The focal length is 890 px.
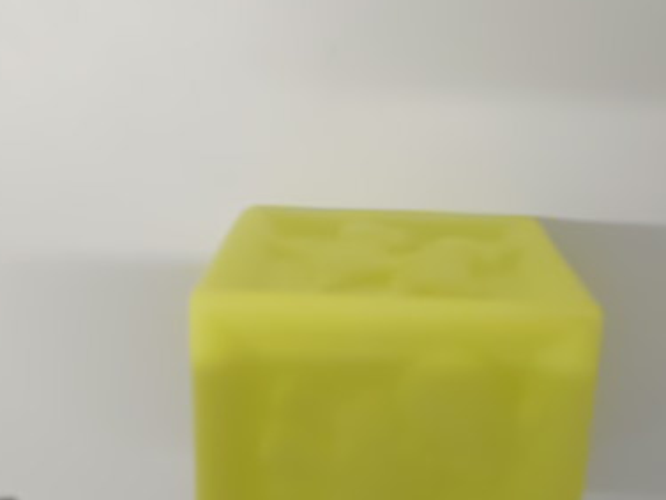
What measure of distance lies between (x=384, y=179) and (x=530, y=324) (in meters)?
0.054

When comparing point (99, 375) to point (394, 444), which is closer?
point (394, 444)

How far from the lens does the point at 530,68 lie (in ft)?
0.499

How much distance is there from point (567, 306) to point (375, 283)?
0.084 feet

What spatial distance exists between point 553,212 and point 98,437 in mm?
95

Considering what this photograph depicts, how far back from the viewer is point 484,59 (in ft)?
0.500

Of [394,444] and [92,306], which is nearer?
[394,444]

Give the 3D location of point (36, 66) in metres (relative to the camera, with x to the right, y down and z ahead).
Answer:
(-0.050, -0.031, 0.158)

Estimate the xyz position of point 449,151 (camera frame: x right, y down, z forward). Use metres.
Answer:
(0.020, -0.017, 0.156)

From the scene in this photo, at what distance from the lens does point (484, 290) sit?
118 millimetres

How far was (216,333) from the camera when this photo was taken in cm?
11.3

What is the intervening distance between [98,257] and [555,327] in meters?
0.089

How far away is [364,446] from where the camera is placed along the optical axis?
0.382 feet

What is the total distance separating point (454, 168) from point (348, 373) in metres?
0.056

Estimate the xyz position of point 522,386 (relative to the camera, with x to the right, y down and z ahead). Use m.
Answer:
(0.024, 0.018, 0.113)

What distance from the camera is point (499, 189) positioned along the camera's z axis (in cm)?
15.7

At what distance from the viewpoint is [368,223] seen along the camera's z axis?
15.1 cm

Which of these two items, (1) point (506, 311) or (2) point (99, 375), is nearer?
(1) point (506, 311)

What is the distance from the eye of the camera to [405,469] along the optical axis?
0.117m

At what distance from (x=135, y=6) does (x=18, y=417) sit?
7.9 cm

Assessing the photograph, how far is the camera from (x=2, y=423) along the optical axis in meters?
0.173
